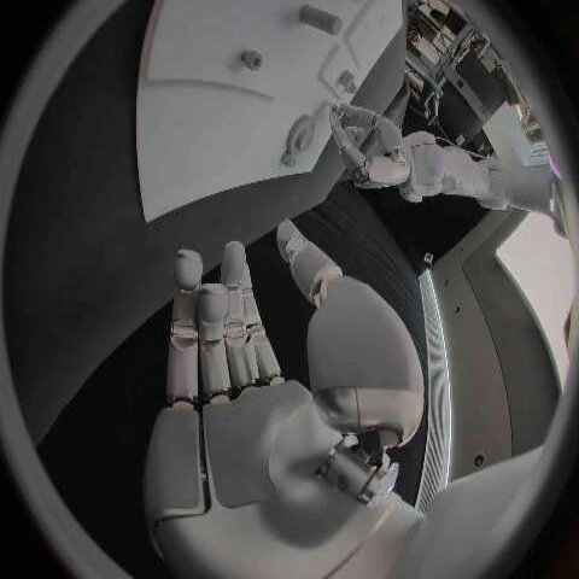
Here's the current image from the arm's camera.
Is point (251, 237) further away from the camera than point (203, 120)? True or false? True.
Along the viewing direction, how far away is point (142, 250), in centimeters? Number only. 15.6
Check which of point (317, 211) and point (214, 127) is farther from the camera. point (317, 211)
Please determine whether point (221, 121) is closer to the camera than point (293, 113). True or false? True.
Between point (214, 127) and point (251, 237), what's the distance, in centimeters? Number only. 29.4
Could you work out the distance between point (142, 250) and point (203, 120), in centimeters? Number only. 14.4
